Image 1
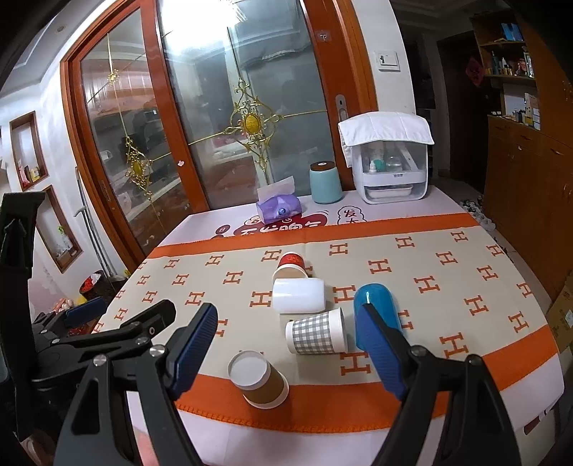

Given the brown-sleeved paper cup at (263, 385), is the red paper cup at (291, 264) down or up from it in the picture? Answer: up
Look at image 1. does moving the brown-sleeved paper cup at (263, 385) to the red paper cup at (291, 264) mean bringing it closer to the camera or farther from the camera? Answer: farther
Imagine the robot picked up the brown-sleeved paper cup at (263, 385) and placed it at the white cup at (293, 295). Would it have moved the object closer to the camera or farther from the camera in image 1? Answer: farther
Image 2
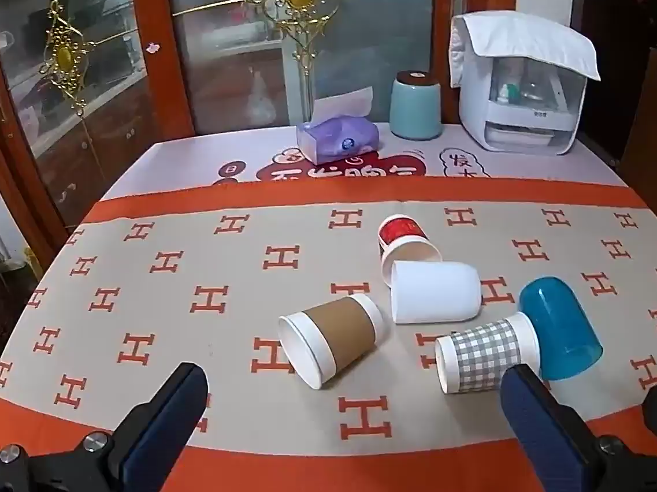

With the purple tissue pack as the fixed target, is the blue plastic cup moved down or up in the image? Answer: up
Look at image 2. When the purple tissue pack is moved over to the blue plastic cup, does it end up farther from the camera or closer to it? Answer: closer
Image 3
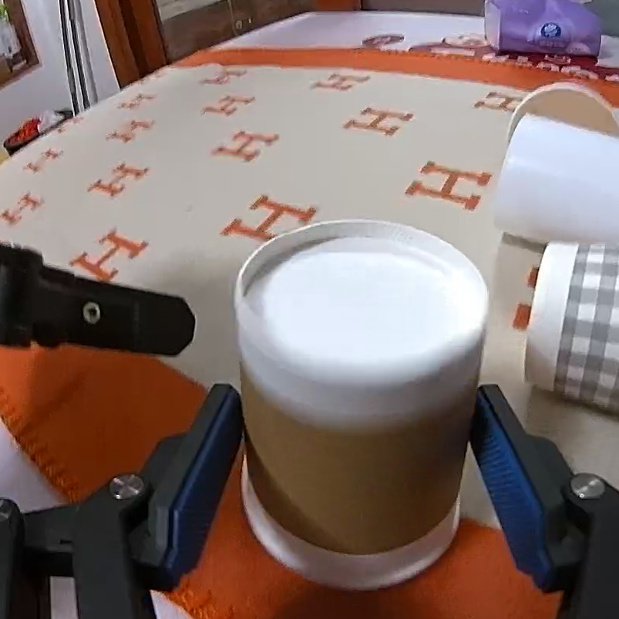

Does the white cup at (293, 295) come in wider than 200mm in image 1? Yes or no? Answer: No
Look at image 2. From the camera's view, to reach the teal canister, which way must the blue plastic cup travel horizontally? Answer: left
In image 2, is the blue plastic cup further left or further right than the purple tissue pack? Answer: right
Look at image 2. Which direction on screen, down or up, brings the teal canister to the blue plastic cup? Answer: down
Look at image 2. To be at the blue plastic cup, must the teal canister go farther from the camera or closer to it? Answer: closer
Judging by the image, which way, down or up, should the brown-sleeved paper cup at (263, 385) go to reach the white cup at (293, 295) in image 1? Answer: up
